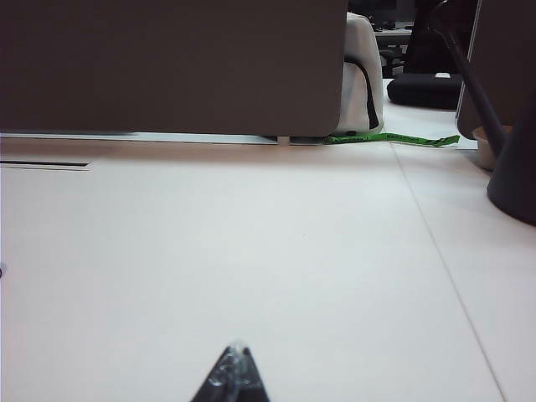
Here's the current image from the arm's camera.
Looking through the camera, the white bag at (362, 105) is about 28.5 in away.
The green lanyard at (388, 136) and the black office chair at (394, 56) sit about 117.0 in from each other.
